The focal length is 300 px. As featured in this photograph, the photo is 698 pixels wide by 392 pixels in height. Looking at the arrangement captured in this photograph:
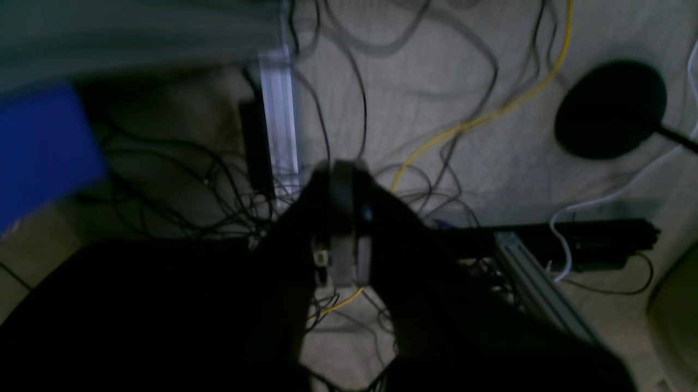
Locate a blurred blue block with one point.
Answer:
(43, 147)

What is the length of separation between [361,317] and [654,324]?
85.1 cm

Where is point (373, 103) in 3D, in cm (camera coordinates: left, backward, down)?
(-5.1, -61.0, -18.9)

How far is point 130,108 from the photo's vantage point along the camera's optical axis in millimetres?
606

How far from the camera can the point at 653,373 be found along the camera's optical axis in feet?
3.47

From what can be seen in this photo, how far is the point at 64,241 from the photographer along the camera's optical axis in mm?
754

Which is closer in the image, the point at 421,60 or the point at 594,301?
the point at 421,60

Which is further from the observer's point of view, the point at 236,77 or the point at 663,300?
the point at 663,300

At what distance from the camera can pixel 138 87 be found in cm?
58.9

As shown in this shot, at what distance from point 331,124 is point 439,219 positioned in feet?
1.17

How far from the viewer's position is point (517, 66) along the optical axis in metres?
0.58

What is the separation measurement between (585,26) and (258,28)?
590mm

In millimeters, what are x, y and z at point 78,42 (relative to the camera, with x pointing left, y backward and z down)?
(128, -139, -73)

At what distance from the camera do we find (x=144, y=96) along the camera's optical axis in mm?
595

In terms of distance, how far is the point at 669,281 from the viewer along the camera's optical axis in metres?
0.83

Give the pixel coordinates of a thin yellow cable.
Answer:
[491,115]

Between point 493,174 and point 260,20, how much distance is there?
0.57 m

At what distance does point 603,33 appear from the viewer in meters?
0.55

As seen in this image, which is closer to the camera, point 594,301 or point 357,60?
point 357,60
